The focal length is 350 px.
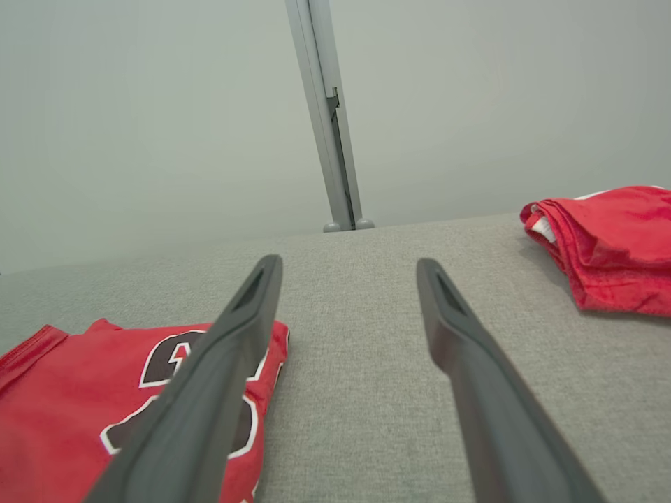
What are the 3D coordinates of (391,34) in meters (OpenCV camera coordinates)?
(0.091, -0.356, 0.547)

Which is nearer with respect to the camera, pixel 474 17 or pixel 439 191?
pixel 474 17

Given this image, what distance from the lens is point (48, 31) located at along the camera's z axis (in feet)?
2.035

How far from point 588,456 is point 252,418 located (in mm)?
169

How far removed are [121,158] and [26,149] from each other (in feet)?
0.754

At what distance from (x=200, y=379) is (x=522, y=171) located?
2.282 feet

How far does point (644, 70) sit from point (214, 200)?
32.38 inches

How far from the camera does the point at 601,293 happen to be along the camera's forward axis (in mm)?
221

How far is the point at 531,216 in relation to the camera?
0.294 metres

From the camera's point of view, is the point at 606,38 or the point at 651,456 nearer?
the point at 651,456

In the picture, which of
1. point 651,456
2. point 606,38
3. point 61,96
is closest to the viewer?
point 651,456

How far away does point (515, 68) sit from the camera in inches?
21.34

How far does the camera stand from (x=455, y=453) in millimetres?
170

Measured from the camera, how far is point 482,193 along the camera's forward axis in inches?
25.79

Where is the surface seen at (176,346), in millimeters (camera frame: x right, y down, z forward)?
(-101, 60, 223)

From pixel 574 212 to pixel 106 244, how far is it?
950 mm

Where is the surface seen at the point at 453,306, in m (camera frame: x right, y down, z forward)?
(0.031, 0.014, 0.087)

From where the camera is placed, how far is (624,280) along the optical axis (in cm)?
21.7

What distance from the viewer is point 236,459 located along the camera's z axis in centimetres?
16.3

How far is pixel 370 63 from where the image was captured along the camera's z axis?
0.572 metres

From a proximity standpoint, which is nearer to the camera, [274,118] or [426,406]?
[426,406]

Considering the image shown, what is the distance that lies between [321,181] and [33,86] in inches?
23.64

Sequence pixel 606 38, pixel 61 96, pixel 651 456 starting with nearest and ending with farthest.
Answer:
pixel 651 456 < pixel 606 38 < pixel 61 96
